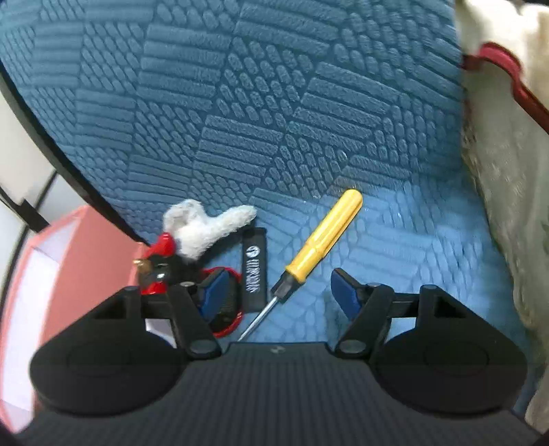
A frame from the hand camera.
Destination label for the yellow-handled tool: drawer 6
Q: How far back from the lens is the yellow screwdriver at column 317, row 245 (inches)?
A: ~7.8 inches
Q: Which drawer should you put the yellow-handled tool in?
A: Drawer 6
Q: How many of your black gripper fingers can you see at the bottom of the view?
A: Two
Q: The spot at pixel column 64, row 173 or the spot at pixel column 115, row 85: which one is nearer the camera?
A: the spot at pixel column 115, row 85
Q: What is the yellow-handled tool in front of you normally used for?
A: It is used for turning screws to tighten or loosen them.
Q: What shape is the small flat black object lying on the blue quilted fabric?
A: A narrow rectangle
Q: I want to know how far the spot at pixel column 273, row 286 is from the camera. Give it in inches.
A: ~7.8 inches
